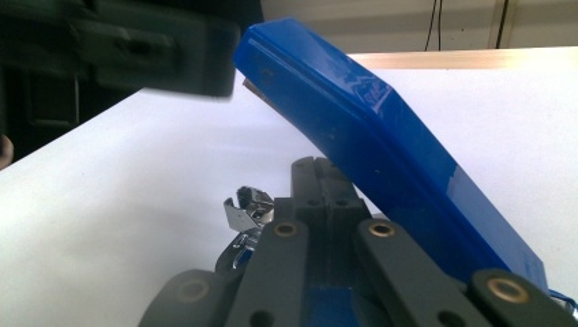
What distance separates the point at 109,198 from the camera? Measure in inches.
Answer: 8.9 inches
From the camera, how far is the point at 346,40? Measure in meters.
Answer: 1.323 meters
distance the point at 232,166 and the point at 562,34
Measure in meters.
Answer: 1.352 meters
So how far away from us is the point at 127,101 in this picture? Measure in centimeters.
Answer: 39.8 centimeters
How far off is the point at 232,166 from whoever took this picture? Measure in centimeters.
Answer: 22.1 centimeters
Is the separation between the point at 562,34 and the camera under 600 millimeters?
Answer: no
